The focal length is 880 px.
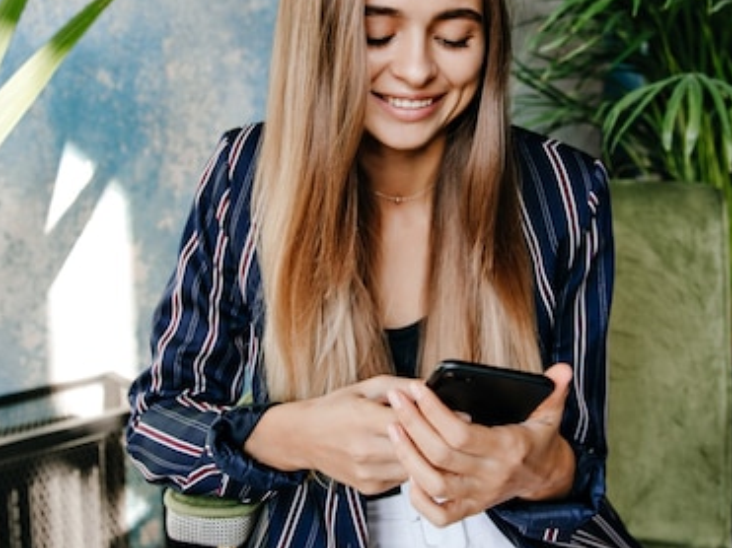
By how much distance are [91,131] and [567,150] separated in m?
0.91

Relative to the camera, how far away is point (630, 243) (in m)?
1.49

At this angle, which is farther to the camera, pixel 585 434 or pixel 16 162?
pixel 16 162

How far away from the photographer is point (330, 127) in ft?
3.31

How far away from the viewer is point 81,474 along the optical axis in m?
1.52

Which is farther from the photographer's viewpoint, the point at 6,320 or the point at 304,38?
the point at 6,320

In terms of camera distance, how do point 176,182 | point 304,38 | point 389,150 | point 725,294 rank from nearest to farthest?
point 304,38, point 389,150, point 725,294, point 176,182

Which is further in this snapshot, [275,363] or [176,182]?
[176,182]

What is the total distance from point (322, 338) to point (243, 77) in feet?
3.12

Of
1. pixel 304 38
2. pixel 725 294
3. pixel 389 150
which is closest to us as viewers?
pixel 304 38

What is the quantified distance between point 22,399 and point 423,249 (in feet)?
2.81

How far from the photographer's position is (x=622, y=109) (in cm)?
185

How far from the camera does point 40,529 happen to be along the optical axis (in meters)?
1.47

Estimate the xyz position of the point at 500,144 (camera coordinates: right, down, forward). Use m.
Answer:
(0.17, -0.16, 1.10)

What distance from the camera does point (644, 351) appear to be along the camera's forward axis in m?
1.46

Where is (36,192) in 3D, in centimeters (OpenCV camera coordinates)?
(-59, -15, 160)

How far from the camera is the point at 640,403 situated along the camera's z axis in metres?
1.45

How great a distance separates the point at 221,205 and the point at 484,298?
0.35 meters

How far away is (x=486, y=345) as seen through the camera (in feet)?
3.57

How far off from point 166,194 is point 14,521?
673 millimetres

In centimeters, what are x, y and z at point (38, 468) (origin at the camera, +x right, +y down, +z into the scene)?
(-53, 31, 145)

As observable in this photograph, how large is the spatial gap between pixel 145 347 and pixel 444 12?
110cm

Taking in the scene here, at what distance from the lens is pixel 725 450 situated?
4.62 ft
